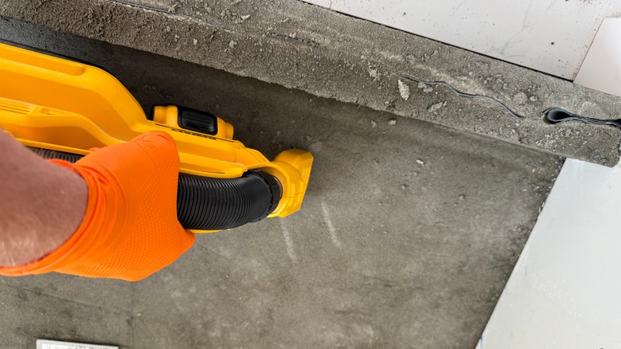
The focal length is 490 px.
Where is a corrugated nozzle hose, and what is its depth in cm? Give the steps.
Location: (213, 198)
Edges: (29, 147), (275, 207)
Span in the image = sqrt((275 - 29)^2 + (207 - 147)^2) = 253 px
Physical span: about 27.0 cm
Depth = focal length * physical span / span in the image = 490 * 27.0 / 253 = 52.3 cm
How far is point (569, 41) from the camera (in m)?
0.686
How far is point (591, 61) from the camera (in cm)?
68.1
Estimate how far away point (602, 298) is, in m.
0.613
